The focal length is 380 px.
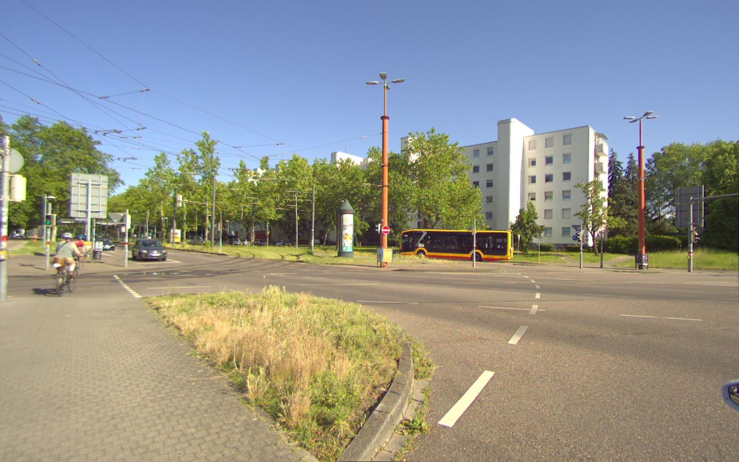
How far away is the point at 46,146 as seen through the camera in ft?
200

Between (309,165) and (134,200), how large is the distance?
35.3 meters

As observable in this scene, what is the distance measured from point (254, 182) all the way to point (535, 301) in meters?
54.6

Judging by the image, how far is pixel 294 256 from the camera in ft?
102

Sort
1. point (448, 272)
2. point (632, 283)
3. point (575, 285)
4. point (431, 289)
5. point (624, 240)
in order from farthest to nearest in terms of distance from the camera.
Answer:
point (624, 240) > point (448, 272) > point (632, 283) > point (575, 285) > point (431, 289)

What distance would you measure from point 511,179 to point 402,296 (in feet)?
185

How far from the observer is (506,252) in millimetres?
38137

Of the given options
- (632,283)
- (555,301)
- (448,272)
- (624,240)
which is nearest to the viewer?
(555,301)

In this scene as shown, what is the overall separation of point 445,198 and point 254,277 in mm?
35551

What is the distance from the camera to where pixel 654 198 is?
79.5 m

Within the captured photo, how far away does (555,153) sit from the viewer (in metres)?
60.0

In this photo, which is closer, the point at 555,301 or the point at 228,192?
the point at 555,301

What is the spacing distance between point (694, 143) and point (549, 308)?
8888 centimetres

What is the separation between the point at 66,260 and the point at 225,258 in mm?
18250

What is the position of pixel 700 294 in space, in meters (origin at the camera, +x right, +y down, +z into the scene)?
(9.82, 1.75, 11.34)

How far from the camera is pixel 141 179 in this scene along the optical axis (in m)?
56.6

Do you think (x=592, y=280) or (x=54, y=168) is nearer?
(x=592, y=280)

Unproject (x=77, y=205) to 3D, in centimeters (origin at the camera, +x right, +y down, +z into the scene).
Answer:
(-2270, -209, 2922)

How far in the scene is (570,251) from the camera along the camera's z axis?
4783 cm

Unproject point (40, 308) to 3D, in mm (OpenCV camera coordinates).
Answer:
(-6532, 1406, 7457)

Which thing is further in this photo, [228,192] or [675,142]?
[675,142]

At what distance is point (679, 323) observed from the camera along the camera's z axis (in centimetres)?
687

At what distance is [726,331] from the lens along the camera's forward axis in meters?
6.32
